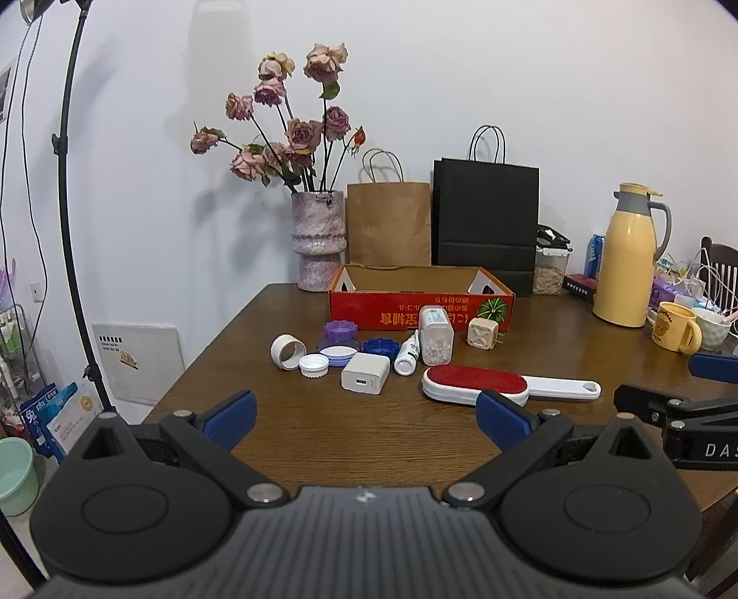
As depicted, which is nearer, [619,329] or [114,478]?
[114,478]

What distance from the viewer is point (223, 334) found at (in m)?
0.582

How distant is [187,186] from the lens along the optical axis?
84.6cm

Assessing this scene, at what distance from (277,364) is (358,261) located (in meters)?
0.455

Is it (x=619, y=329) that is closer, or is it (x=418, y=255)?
(x=619, y=329)

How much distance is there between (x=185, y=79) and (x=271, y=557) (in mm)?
1115

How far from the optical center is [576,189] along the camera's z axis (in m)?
0.826

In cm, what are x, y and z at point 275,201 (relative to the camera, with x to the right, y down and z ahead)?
(-24.4, -28.3, 86.4)

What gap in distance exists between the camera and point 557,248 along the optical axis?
76.9 cm

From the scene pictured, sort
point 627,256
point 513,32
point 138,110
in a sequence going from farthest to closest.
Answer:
point 138,110
point 513,32
point 627,256

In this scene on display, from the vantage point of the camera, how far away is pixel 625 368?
17.40 inches

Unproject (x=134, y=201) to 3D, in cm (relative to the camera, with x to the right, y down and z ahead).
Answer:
(-72.4, -33.0, 85.6)

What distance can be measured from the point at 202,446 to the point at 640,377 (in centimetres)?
58.9

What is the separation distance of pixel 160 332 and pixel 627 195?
1353 millimetres

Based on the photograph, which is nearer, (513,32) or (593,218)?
(513,32)

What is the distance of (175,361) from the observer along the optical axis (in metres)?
1.017

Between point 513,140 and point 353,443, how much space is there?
854 mm

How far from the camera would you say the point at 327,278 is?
816 millimetres

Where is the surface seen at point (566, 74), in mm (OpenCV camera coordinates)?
(582, -682, 705)

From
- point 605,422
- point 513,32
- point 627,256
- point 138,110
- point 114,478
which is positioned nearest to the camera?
point 114,478

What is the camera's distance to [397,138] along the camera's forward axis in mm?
805

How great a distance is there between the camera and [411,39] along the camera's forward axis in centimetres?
70.5

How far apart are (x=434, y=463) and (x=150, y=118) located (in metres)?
1.122
